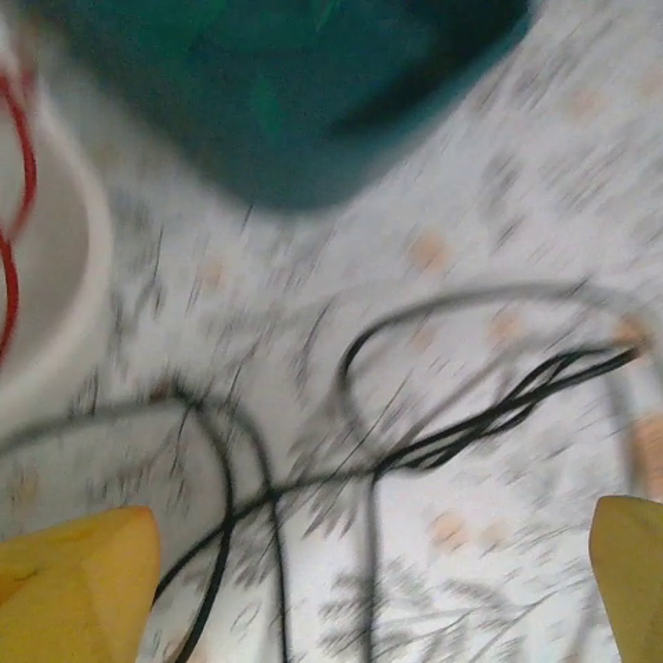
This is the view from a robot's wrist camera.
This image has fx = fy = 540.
To reach the teal bin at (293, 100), the hand has to go left.
The forward distance from the fingertips along the tool axis to the teal bin is 19.5 centimeters.
To aim directly at the teal bin, the end effector must shift, in its own camera frame, up.
